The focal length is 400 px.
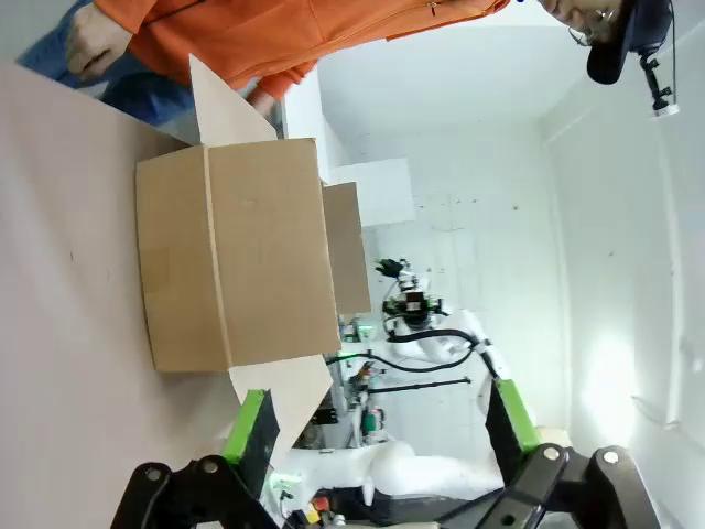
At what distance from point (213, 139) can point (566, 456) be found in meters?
0.458

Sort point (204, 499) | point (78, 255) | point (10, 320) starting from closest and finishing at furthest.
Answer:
1. point (204, 499)
2. point (10, 320)
3. point (78, 255)

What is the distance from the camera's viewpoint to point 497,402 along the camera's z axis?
0.121m

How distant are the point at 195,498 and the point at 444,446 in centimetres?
397.9

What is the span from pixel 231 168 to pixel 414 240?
333.8cm

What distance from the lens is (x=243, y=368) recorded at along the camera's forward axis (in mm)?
449

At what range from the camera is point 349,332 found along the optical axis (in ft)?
7.763

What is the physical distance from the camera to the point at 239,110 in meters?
0.537

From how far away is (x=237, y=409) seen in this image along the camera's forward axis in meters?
0.601

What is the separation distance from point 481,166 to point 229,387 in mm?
3520

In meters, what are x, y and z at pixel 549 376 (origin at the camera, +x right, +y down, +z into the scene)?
(2.019, 1.086, 3.669)

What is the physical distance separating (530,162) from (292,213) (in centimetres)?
372.6

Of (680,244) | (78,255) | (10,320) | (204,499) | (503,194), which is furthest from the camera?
(503,194)

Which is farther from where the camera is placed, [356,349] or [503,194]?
[503,194]

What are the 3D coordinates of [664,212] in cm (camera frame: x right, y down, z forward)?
(216.5, -40.4, 215.0)

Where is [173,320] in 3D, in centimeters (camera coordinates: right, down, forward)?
(-20.0, 5.6, 41.6)

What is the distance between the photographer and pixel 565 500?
0.082 m

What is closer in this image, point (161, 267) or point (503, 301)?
point (161, 267)

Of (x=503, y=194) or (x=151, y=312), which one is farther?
(x=503, y=194)

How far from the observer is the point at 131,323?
0.392 m

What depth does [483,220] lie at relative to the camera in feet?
11.921

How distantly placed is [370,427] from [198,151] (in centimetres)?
205.8

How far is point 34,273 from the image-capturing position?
0.264 metres
